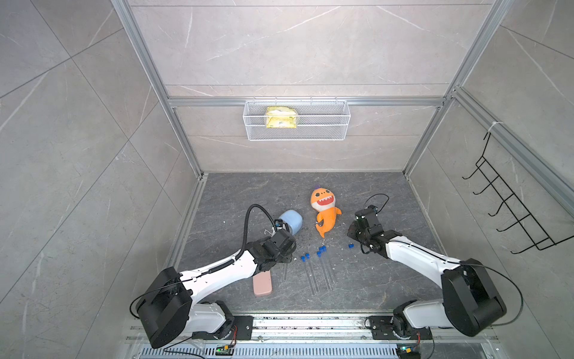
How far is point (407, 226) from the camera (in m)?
1.021
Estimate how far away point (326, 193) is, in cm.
102.8
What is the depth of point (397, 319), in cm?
65.9
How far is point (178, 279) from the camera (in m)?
0.449
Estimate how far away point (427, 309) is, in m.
0.557
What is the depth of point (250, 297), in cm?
82.0
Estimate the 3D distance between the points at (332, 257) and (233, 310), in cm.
43.7
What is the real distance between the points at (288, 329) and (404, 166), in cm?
102.8
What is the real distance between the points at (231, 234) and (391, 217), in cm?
76.3
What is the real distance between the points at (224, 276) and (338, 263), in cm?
54.2
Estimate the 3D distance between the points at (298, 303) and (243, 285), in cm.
22.0
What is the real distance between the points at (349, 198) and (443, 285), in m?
0.682
